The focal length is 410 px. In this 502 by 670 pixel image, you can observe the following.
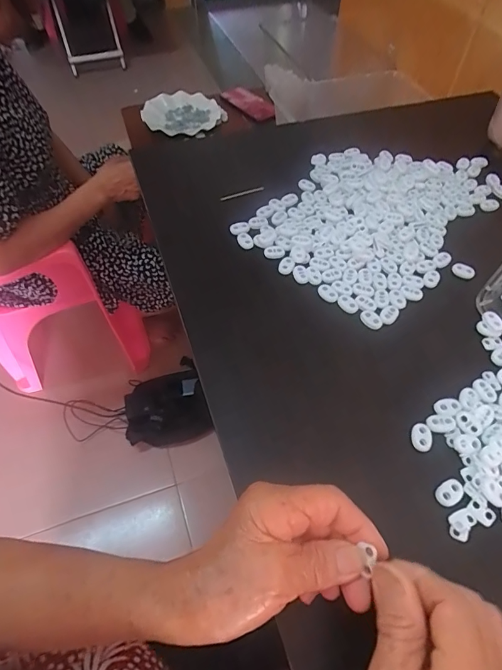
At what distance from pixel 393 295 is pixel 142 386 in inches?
34.13

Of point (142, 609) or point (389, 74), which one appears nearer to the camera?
point (142, 609)

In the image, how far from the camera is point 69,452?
1.131m

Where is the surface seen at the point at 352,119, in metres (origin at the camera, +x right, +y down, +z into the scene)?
(0.159, -0.337, 0.642)

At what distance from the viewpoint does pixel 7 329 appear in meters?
1.028

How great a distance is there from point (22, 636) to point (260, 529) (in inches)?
6.60

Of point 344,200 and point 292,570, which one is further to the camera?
point 344,200

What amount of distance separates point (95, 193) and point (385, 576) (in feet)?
2.635

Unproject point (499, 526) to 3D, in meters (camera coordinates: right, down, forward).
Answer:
(0.181, 0.140, 0.300)

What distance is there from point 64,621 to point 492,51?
94.4cm

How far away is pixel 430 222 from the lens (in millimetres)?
478

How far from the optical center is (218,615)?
0.205 m

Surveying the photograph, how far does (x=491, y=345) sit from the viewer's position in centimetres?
38.5

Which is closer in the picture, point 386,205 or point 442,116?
point 386,205

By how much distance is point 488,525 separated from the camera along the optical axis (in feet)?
0.979

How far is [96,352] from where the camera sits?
1.577 m

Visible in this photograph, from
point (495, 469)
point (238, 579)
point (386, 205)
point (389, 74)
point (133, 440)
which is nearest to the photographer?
point (238, 579)

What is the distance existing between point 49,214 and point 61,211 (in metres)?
0.023

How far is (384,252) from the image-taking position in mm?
447

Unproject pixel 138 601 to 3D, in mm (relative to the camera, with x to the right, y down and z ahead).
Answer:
(-61, 145, 224)

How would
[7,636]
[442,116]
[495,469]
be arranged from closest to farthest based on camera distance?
[7,636] < [495,469] < [442,116]

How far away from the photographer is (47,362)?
5.075 ft

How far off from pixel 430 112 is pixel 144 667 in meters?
0.802
